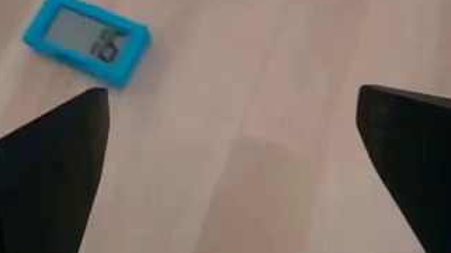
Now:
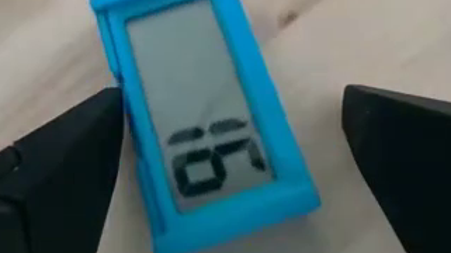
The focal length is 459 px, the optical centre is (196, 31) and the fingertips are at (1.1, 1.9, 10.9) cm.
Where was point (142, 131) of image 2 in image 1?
[77, 57]
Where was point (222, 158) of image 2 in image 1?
[112, 43]
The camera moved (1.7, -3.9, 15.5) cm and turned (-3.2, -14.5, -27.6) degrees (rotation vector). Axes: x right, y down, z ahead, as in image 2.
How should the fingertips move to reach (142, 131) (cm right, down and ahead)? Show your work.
Same point in image 1: (77, 57)
Lens distortion: small
With the camera's turn undone = (77, 57) rotated by (3.2, 14.5, 27.6) degrees = (199, 3)
Shift in y = 3 - 131 = -128 px
Pixels from centre = 3 - 31 = -28 px
Depth = (focal length * move down - pixels from centre * move ahead) / shift = (459 * (-3.9) - (-28) * 15.5) / (-128) = (-1790.1 - (-434)) / (-128) = -1356.1 / (-128) = 10.6 cm
Right of the camera = (x - centre x) * depth / focal length = (142 - 196) * 10.6 / 459 = -1.2 cm
Down from the camera = (y - centre y) * depth / focal length = (131 - 31) * 10.6 / 459 = 2.3 cm
From the fingertips = (right, down, depth) - fingertips = (-1.2, 2.3, 10.6) - (1.1, 1.9, 10.9) = (-2.3, 0.4, -0.3) cm
Would the fingertips close on that exact spot? maybe
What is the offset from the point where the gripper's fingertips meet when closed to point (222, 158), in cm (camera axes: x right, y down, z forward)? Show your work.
Same point in image 1: (112, 43)
Lens distortion: small
With the camera's turn undone = (112, 43) rotated by (3.2, 14.5, 27.6) degrees = (235, 6)
Shift in y = 6 - 158 = -152 px
Pixels from centre = 6 - 31 = -25 px
Depth = (focal length * move down - pixels from centre * move ahead) / shift = (459 * (-3.9) - (-25) * 15.5) / (-152) = (-1790.1 - (-387.5)) / (-152) = -1402.6 / (-152) = 9.2 cm
Right of the camera = (x - centre x) * depth / focal length = (222 - 196) * 9.2 / 459 = 0.5 cm
Down from the camera = (y - centre y) * depth / focal length = (158 - 31) * 9.2 / 459 = 2.5 cm
From the fingertips = (right, down, depth) - fingertips = (0.5, 2.5, 9.2) - (1.1, 1.9, 10.9) = (-0.6, 0.6, -1.7) cm
Would the fingertips close on that exact spot? yes
